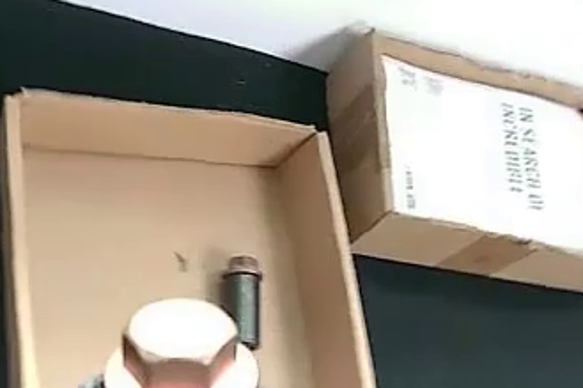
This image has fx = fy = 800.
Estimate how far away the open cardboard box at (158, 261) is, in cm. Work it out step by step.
Actual span: about 19.3 cm
Endpoints: (3, 256), (354, 268)
Span in pixels = sqrt((354 - 3)^2 + (268 - 256)^2) = 351 px
Distance from the camera = focal length * actual span / span in pixels = 800 * 19.3 / 351 = 44.0 cm
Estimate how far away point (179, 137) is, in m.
0.46
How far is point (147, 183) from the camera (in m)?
0.47
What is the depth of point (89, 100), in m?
0.42
